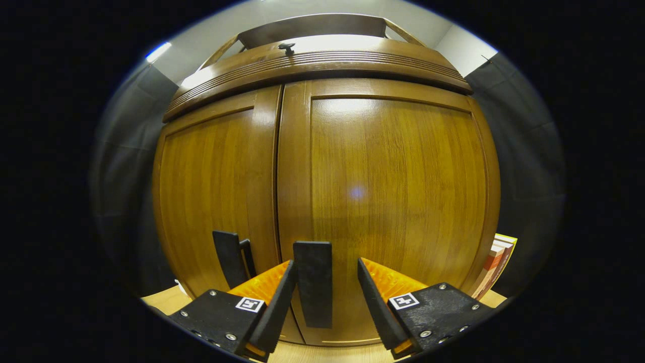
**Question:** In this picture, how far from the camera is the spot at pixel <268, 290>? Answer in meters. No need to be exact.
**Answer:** It's 0.09 m away.

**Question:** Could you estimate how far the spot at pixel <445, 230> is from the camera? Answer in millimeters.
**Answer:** 135 mm from the camera.

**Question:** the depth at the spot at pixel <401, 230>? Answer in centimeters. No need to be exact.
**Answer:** Maybe 14 cm.

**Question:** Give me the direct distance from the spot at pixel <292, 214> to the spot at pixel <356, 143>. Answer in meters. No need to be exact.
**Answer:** I get 0.10 m.

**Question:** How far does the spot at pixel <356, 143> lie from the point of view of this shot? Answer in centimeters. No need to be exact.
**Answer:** Looks like 15 cm.

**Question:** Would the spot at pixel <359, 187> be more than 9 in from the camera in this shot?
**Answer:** nope

